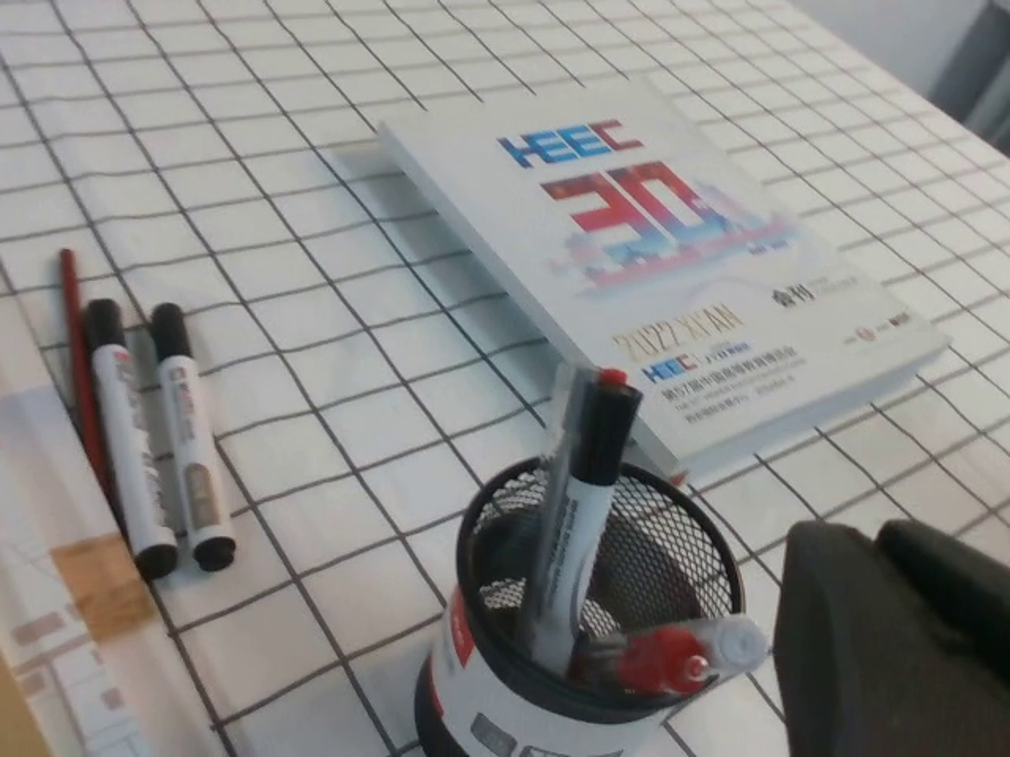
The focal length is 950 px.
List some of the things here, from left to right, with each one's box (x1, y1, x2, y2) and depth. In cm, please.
1. dark red pencil: [60, 249, 114, 503], 39.1 cm
2. black and white marker: [85, 300, 178, 580], 35.3 cm
3. black and white marker: [150, 303, 237, 572], 36.5 cm
4. white book: [379, 84, 948, 476], 53.3 cm
5. black mesh pen holder: [415, 459, 743, 757], 33.1 cm
6. red marker: [571, 615, 769, 695], 23.0 cm

